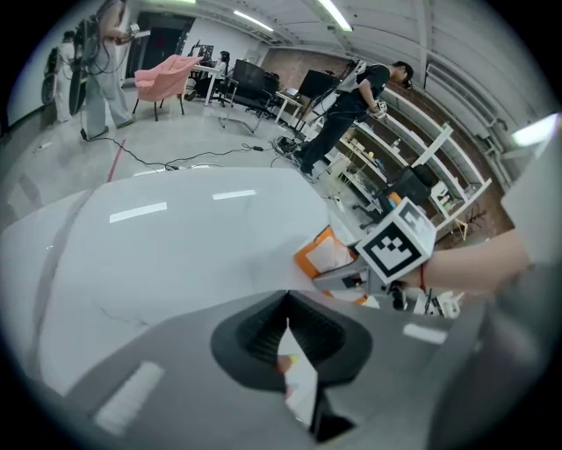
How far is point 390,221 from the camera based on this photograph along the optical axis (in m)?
0.116

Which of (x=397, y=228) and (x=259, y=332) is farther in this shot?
(x=397, y=228)

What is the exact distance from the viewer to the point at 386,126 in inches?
72.95

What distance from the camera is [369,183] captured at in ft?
8.044

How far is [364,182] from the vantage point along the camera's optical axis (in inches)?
92.64

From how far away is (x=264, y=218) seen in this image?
0.947 ft

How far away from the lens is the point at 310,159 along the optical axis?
1.508 meters

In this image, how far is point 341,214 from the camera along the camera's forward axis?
4.852 ft

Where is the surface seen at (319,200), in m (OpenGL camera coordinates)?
(0.121, 0.086, -0.459)

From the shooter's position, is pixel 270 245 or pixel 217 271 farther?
pixel 270 245

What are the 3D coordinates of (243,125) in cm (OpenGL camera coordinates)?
(-69.2, 165.9, -184.3)

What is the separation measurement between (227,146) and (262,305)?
1.565 m

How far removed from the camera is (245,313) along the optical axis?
0.230ft

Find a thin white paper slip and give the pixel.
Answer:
(299, 382)

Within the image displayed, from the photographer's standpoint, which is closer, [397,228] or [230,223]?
[397,228]

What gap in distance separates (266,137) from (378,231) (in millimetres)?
2298

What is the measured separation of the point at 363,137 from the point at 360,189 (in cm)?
121.2

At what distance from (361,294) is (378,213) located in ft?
7.564
